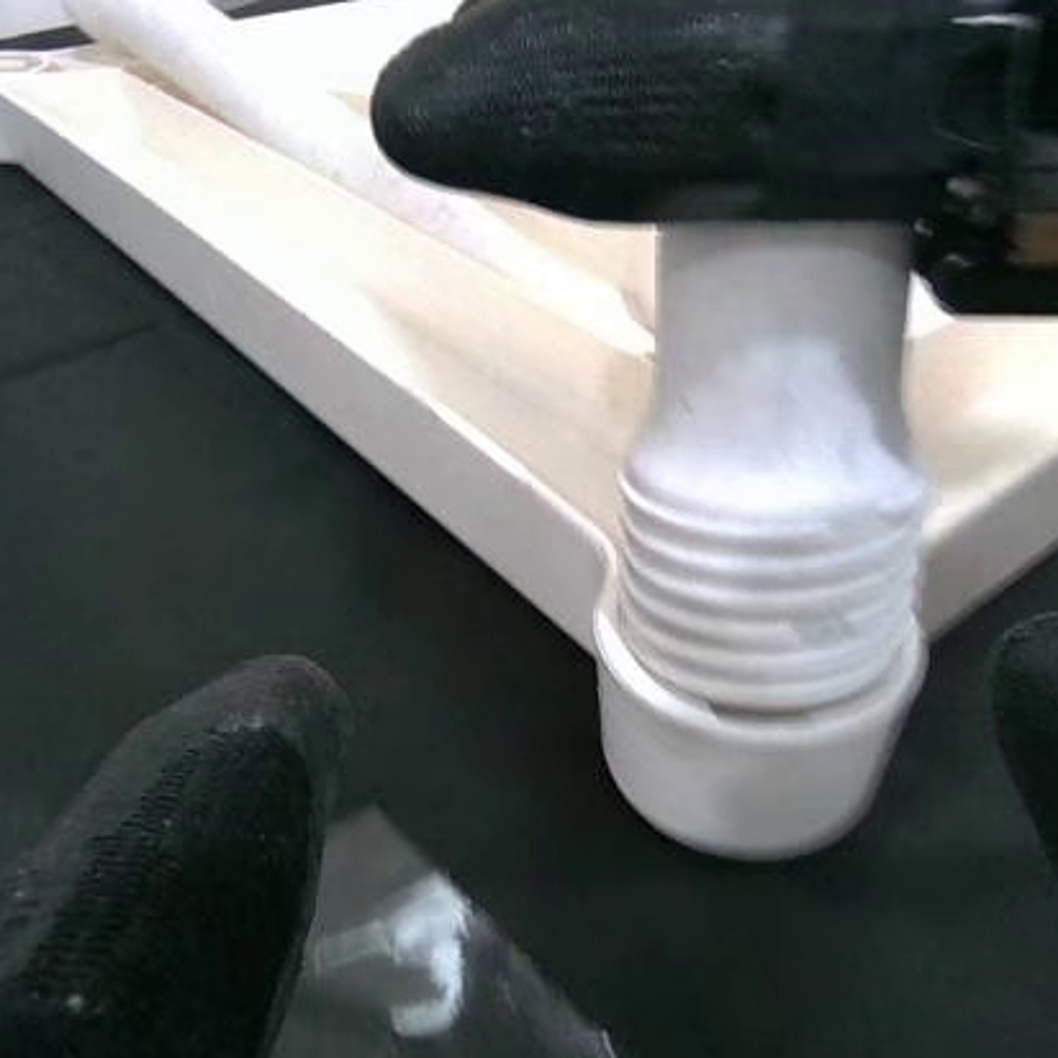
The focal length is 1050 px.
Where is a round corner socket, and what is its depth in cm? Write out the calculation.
Pixel: (733, 784)
Endpoints: (603, 728), (892, 746)
Size in pixels = sqrt((892 - 603)**2 + (746 - 728)**2) = 290 px
Actual size ~ 4.7 cm
Distance = focal length * actual size / size in pixels = 1050 * 4.7 / 290 = 17.0 cm
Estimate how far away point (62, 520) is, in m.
0.252
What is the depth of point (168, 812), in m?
0.072
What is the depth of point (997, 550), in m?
0.217
